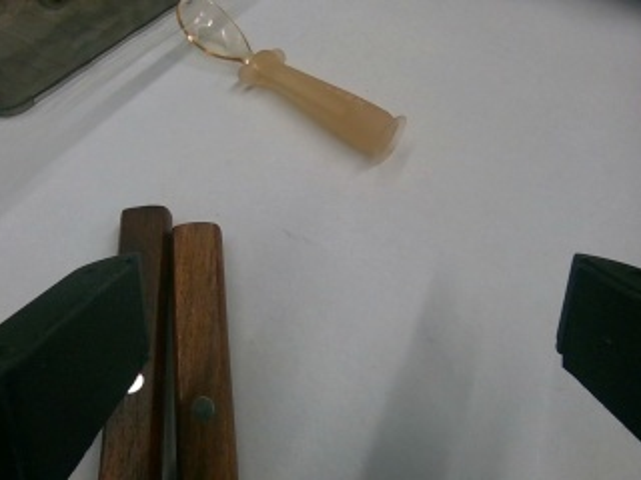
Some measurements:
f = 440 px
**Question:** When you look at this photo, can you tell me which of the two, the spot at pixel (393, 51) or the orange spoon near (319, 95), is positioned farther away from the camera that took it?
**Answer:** the spot at pixel (393, 51)

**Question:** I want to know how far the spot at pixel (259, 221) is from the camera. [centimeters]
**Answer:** ~15.9 cm

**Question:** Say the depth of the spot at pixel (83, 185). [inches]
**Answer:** ~6.3 in

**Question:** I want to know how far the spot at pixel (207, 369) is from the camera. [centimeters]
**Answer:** ~11.5 cm

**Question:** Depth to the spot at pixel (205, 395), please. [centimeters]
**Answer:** ~11.1 cm

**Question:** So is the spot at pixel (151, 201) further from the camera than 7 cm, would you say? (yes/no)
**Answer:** yes

